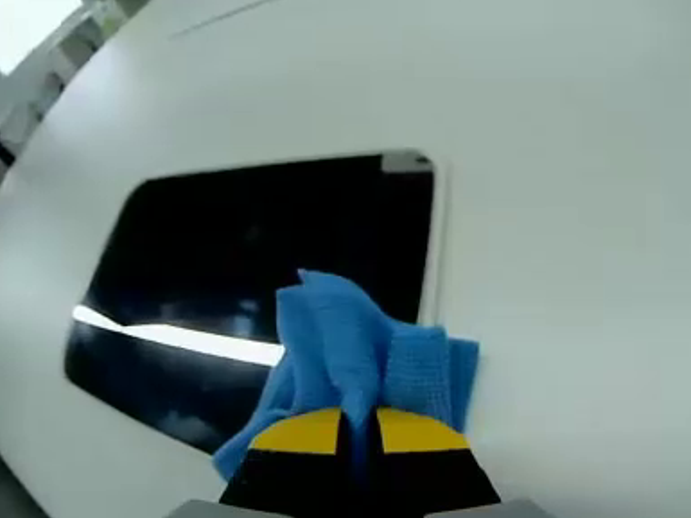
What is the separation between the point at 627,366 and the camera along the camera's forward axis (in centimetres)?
10.9

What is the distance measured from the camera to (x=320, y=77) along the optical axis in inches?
9.97

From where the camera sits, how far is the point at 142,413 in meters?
0.162

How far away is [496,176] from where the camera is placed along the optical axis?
0.167m

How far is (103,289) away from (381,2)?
0.334 m

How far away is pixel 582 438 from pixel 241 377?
13.9 cm

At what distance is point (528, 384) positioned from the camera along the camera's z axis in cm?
12.1

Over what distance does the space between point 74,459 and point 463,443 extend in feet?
0.751

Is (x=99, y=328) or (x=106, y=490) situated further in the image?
(x=99, y=328)

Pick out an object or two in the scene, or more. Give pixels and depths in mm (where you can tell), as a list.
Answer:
- tabletop (609, 126): 157 mm
- mirror (230, 285)
- cleaning cloth (354, 357): 116 mm

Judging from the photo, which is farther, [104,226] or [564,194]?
[104,226]

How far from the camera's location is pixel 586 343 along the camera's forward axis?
12.0 cm

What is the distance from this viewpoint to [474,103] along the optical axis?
0.193 m

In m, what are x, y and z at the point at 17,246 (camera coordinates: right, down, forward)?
(-0.402, -0.009, 0.334)

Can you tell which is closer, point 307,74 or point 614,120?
point 614,120

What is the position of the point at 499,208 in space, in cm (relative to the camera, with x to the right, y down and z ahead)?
(6.9, -2.2, 15.8)

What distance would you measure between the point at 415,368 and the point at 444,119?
0.143m

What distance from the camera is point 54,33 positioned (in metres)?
3.031
